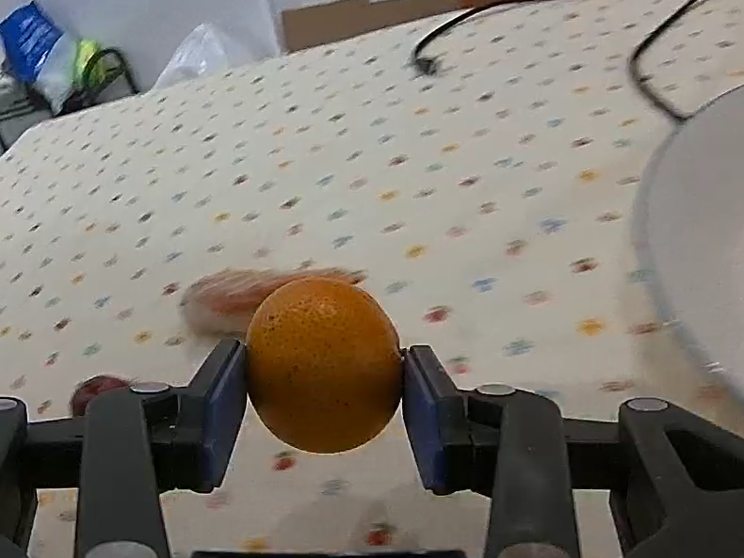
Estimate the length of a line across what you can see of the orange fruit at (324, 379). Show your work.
Real size ≈ 3.5 cm
Opposite edges: (320, 279), (328, 453)
Apparent size = √((328 − 320)² + (453 − 279)²) = 174 px
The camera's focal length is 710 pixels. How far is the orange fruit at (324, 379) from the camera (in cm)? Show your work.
Depth = focal length × real size ÷ apparent size = 710 × 3.5 ÷ 174 = 14.3 cm
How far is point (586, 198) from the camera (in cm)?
27.9
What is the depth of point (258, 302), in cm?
25.8
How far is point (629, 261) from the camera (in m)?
0.24
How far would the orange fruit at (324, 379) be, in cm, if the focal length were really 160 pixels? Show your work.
Depth = focal length × real size ÷ apparent size = 160 × 3.5 ÷ 174 = 3.2 cm
